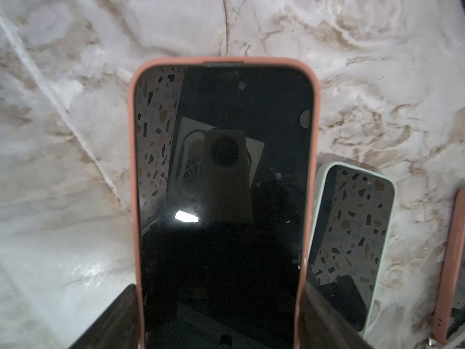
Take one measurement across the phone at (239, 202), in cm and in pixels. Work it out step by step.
True size ~ 7.1 cm
Edge pixels: (132, 202), (312, 202)
Size in the image = 312 - 132 = 180 px
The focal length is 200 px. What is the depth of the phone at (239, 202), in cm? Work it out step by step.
Depth = focal length * true size / size in the image = 200 * 7.1 / 180 = 7.9 cm
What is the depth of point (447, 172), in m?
0.19
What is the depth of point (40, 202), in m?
0.12
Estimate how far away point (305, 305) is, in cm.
8.0
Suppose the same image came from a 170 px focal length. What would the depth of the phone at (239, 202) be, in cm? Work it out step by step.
Depth = focal length * true size / size in the image = 170 * 7.1 / 180 = 6.7 cm
